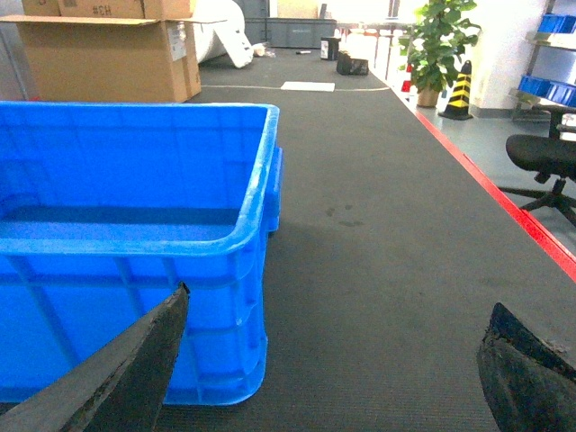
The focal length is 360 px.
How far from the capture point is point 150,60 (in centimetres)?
105.4

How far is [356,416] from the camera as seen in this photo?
0.293 metres

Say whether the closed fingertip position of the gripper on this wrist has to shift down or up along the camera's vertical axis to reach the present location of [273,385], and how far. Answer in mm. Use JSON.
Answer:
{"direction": "down", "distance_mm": 119}

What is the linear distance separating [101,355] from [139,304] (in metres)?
0.167

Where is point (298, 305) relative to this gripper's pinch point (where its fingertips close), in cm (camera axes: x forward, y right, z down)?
(29.6, -0.5, 6.7)

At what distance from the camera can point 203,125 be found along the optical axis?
47.6cm

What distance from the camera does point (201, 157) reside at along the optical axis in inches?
19.77

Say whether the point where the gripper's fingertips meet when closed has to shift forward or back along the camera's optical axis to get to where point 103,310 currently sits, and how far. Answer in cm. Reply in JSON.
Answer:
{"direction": "forward", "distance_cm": 13.3}

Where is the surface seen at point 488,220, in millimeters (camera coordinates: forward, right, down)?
(567, 305, -4)

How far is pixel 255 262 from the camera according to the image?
25.5 centimetres

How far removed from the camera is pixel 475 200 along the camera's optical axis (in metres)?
0.627

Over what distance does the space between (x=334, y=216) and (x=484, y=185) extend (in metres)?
0.314

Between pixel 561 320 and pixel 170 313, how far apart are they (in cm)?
43.7

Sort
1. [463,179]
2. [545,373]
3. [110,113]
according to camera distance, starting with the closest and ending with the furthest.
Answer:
[545,373], [110,113], [463,179]

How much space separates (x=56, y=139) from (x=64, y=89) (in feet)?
2.608

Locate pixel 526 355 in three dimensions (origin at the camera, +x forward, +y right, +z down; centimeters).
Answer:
(8.3, 5.4, 3.1)

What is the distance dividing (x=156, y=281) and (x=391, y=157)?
26.60 inches

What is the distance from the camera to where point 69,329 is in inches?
9.60

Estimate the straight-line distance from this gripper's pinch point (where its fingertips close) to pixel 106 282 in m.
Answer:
0.172

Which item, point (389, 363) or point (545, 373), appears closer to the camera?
point (545, 373)

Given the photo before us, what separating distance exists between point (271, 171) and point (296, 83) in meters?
1.224

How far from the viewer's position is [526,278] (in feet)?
1.453

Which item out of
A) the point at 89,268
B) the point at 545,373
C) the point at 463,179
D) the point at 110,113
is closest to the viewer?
the point at 545,373

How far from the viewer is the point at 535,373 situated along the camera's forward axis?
0.081m

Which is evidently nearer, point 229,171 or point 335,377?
point 335,377

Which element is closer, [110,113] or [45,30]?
[110,113]

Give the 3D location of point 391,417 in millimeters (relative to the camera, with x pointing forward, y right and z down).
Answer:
(293, 79, 158)
